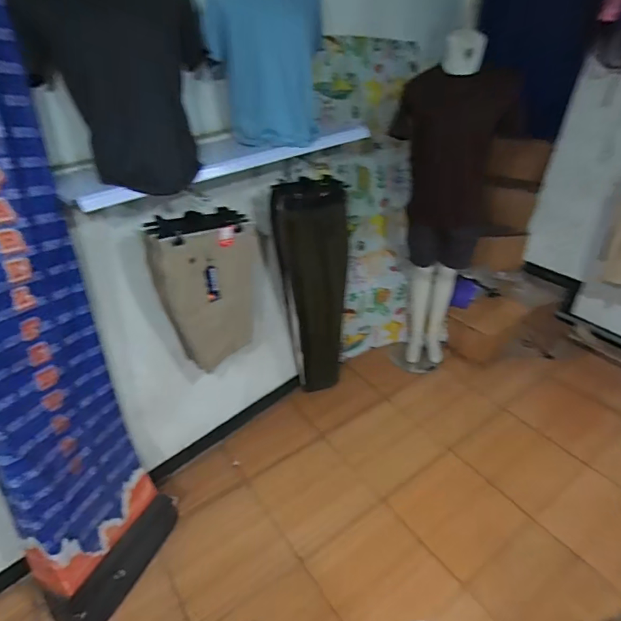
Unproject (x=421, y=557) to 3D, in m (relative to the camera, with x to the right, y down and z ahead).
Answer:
(0.386, 0.858, 1.503)

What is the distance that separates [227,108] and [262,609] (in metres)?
1.829

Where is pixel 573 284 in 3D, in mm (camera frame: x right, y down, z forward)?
(1483, -145, 2443)

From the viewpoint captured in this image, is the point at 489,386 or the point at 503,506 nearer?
the point at 503,506

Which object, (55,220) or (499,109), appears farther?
(499,109)

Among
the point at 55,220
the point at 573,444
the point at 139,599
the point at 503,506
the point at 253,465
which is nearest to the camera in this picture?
the point at 55,220

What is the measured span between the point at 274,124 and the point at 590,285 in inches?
75.25

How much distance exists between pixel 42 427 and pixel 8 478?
0.493ft

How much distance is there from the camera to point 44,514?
1241 mm

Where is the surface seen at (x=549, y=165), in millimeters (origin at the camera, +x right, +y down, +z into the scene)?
(1346, -816, 2442)

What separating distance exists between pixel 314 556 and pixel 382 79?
2.176 meters

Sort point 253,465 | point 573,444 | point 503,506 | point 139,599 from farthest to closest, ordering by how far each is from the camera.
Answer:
1. point 573,444
2. point 253,465
3. point 503,506
4. point 139,599

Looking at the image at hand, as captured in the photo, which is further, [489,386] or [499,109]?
[489,386]

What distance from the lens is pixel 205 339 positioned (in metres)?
1.595

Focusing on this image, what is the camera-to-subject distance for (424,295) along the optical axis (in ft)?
7.430

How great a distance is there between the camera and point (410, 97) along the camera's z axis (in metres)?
1.794

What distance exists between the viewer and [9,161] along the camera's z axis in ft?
3.600

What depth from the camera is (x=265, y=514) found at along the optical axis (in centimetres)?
170.3

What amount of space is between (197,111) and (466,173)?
1.119 metres

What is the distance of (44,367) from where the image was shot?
1262 millimetres

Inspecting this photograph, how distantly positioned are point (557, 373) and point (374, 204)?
1.306m

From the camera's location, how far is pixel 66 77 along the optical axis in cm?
127.5

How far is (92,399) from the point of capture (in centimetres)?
144.7
